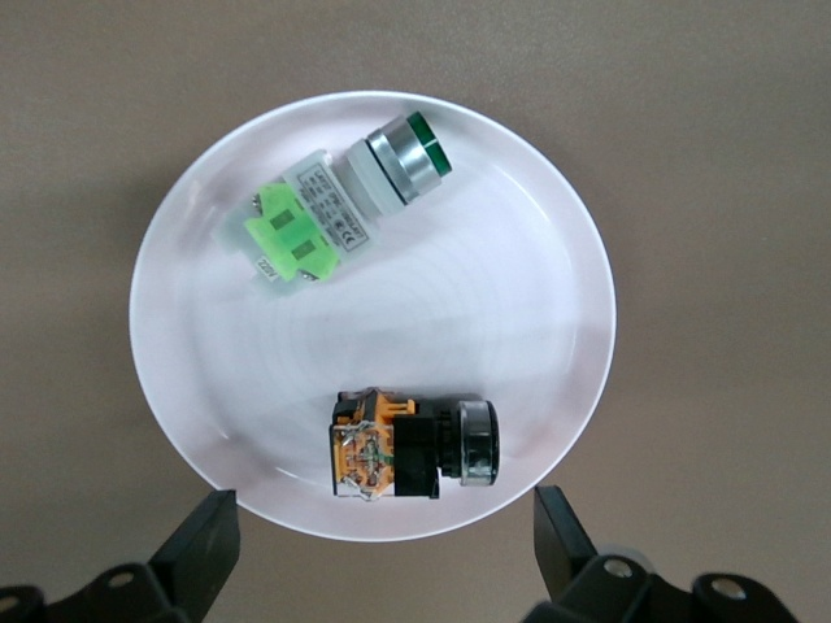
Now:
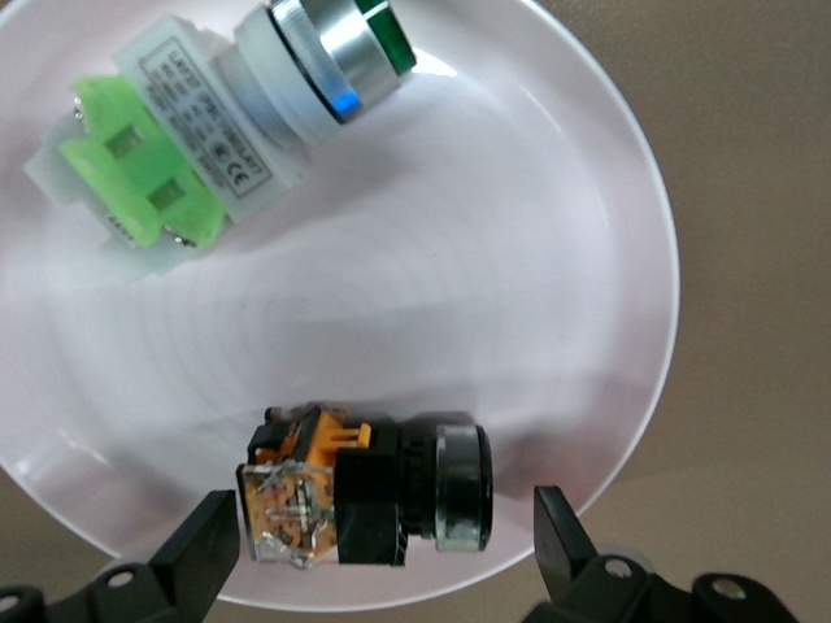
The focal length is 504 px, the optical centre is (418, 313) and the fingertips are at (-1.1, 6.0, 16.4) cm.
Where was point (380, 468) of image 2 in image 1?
[423, 427]
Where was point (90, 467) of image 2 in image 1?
[212, 435]
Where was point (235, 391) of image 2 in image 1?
[316, 380]
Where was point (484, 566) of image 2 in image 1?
[493, 501]
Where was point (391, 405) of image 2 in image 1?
[425, 388]
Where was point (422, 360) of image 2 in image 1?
[448, 355]
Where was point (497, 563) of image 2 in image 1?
[502, 500]
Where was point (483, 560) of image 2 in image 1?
[492, 495]
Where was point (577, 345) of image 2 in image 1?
[552, 344]
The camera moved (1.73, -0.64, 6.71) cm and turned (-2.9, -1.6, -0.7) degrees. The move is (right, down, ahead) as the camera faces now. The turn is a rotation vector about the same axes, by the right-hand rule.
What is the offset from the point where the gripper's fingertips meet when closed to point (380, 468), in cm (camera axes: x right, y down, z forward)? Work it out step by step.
Same point in image 1: (423, 427)
Lens distortion: small
Without the rotation = (423, 427) rotated by (2.9, 1.6, 0.7) degrees = (436, 401)
Disparity in y = 401 - 468 = -67 px
Pixels from centre = 401 - 313 = 88 px
Depth = (focal length * move down - pixels from centre * move ahead) / disparity = (504 * (-0.64) - 88 * 6.71) / (-67) = (-322.56 - 590.48) / (-67) = -913.04 / (-67) = 13.6 cm
Right of the camera = (x - centre x) * depth / focal length = (380 - 418) * 13.6 / 504 = -1.0 cm
Down from the camera = (y - centre y) * depth / focal length = (468 - 313) * 13.6 / 504 = 4.2 cm
From the fingertips = (right, down, depth) - fingertips = (-1.0, 4.2, 13.6) - (-1.1, 6.0, 16.4) = (0.1, -1.8, -2.8) cm
Is that point where the fingertips would close? no
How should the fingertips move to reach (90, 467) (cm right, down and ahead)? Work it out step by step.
Same point in image 1: (212, 435)
Lens distortion: small
Without the rotation = (212, 435) rotated by (2.9, 1.6, 0.7) degrees = (229, 405)
Disparity in x = 229 - 90 = 139 px
Pixels from centre = 229 - 418 = -189 px
Depth = (focal length * move right - pixels from centre * move ahead) / disparity = (504 * 1.73 - (-189) * 6.71) / 139 = (871.92 - (-1268.19)) / 139 = 2140.11 / 139 = 15.4 cm
Right of the camera: about -10.2 cm
Down from the camera: about 4.8 cm
From the fingertips = (right, down, depth) - fingertips = (-10.2, 4.8, 15.4) - (-1.1, 6.0, 16.4) = (-9.1, -1.2, -1.0) cm
Is that point where the fingertips would close? no
